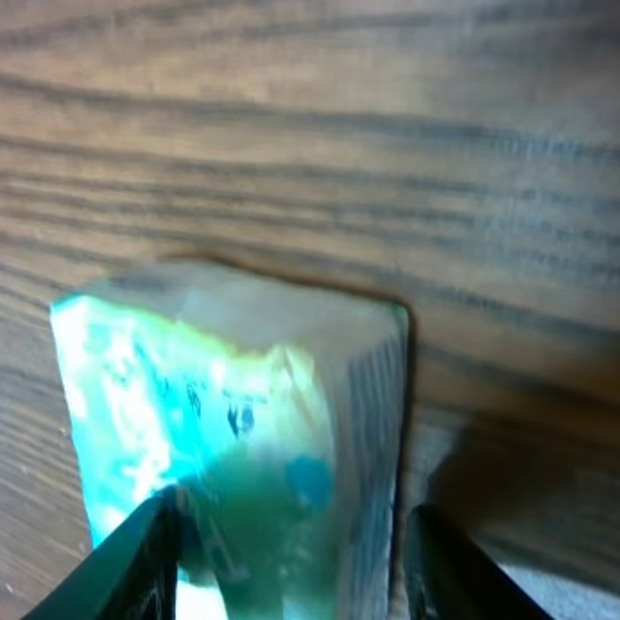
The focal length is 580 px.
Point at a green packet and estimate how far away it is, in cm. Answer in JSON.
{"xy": [233, 370], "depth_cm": 7.9}
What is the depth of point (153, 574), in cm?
7.8
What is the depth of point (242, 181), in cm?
9.5
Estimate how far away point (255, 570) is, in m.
0.09
